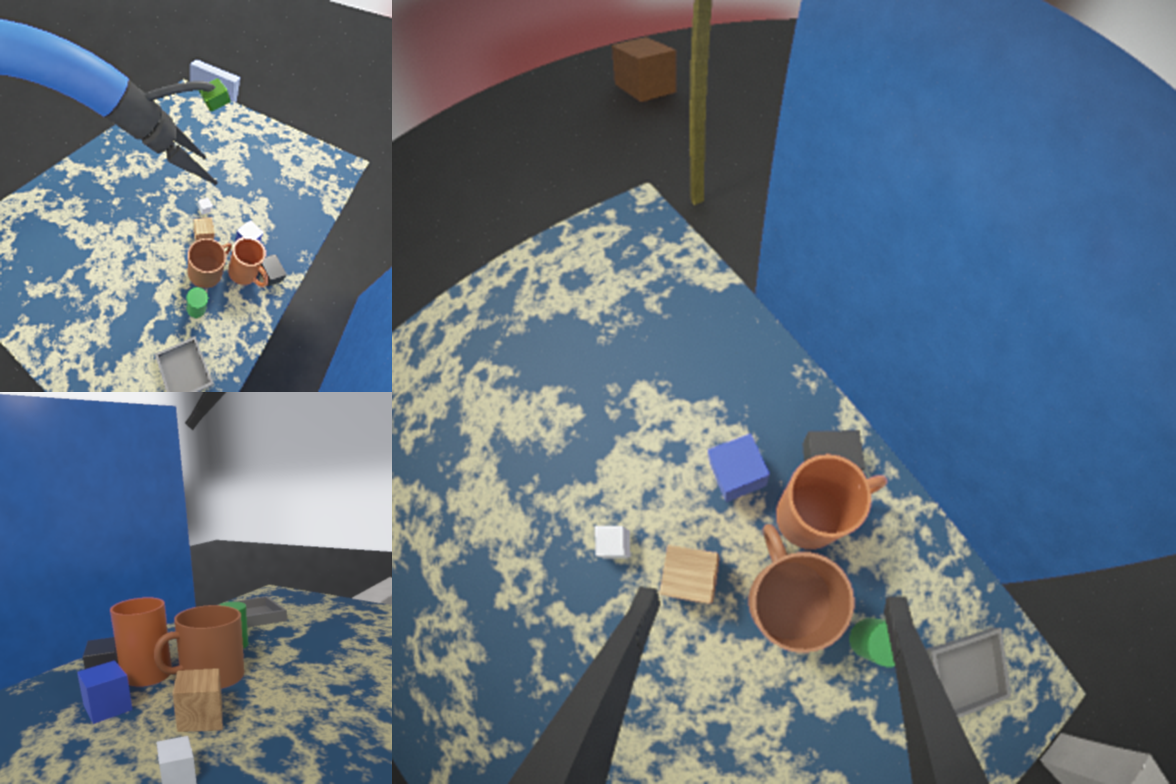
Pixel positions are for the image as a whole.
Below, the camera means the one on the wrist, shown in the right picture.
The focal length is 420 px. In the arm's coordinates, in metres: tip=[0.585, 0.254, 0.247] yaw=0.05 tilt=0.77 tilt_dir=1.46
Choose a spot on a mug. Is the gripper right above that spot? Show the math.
Mug: pixel (799, 597)
Spot straight below the gripper: (743, 594)
Offset right in the image ≈ 0.060 m
Offset up in the image ≈ 0.000 m
Image right, in the arm's axes = (cos(yaw), sin(yaw)) = (cos(0.05), sin(0.05)) = (0.999, 0.050)
Image up, in the arm's axes = (-sin(yaw), cos(yaw)) = (-0.050, 0.999)
Move = offset right × image right + offset up × image up = 0.060 × (0.999, 0.050) + 0.000 × (-0.050, 0.999) = (0.060, 0.003) m
Goal = tip + move = (0.585, 0.254) + (0.060, 0.003) = (0.645, 0.257) m
Distance to move = √(0.060² + 0.003²) = 0.060 m
Lined up (within 0.02 m)? 0.060 ≥ 0.02, so no
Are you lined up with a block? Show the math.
Block: pixel (690, 573)
Spot straight below the gripper: (743, 594)
Offset right in the image ≈ -0.053 m
Offset up in the image ≈ 0.018 m
Image right, in the arm's axes = (cos(yaw), sin(yaw)) = (cos(0.05), sin(0.05)) = (0.999, 0.050)
Image up, in the arm's axes = (-sin(yaw), cos(yaw)) = (-0.050, 0.999)
Move = offset right × image right + offset up × image up = -0.053 × (0.999, 0.050) + 0.018 × (-0.050, 0.999) = (-0.054, 0.015) m
Goal = tip + move = (0.585, 0.254) + (-0.054, 0.015) = (0.531, 0.269) m
Distance to move = √((-0.054)² + 0.015²) = 0.056 m
Lined up (within 0.02 m)? 0.056 ≥ 0.02, so no
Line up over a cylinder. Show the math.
Cylinder: pixel (871, 641)
Spot straight below the gripper: (743, 594)
Offset right in the image ≈ 0.120 m
Offset up in the image ≈ -0.043 m
Image right, in the arm's axes = (cos(yaw), sin(yaw)) = (cos(0.05), sin(0.05)) = (0.999, 0.050)
Image up, in the arm's axes = (-sin(yaw), cos(yaw)) = (-0.050, 0.999)
Move = offset right × image right + offset up × image up = 0.120 × (0.999, 0.050) + (-0.043) × (-0.050, 0.999) = (0.122, -0.037) m
Goal = tip + move = (0.585, 0.254) + (0.122, -0.037) = (0.707, 0.217) m
Distance to move = √(0.122² + (-0.037)²) = 0.127 m
Already lined up (within 0.02 m)? 0.127 ≥ 0.02, so no
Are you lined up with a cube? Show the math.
Cube: pixel (737, 467)
Spot straight below the gripper: (743, 594)
Offset right in the image ≈ -0.014 m
Offset up in the image ≈ 0.130 m
Image right, in the arm's axes = (cos(yaw), sin(yaw)) = (cos(0.05), sin(0.05)) = (0.999, 0.050)
Image up, in the arm's axes = (-sin(yaw), cos(yaw)) = (-0.050, 0.999)
Move = offset right × image right + offset up × image up = -0.014 × (0.999, 0.050) + 0.130 × (-0.050, 0.999) = (-0.020, 0.129) m
Goal = tip + move = (0.585, 0.254) + (-0.020, 0.129) = (0.565, 0.383) m
Distance to move = √((-0.020)² + 0.129²) = 0.131 m
Lined up (within 0.02 m)? 0.131 ≥ 0.02, so no
